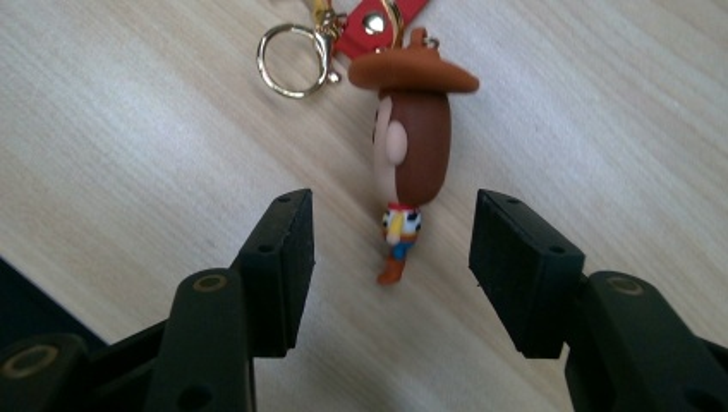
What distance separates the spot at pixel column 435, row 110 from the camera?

About 10.4 cm

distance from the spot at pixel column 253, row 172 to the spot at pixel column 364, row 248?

About 4.7 cm

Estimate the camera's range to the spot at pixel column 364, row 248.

About 13.3 cm

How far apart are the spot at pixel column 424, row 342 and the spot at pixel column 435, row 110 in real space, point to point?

About 8.3 cm

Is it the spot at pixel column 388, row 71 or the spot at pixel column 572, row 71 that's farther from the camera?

The spot at pixel column 572, row 71

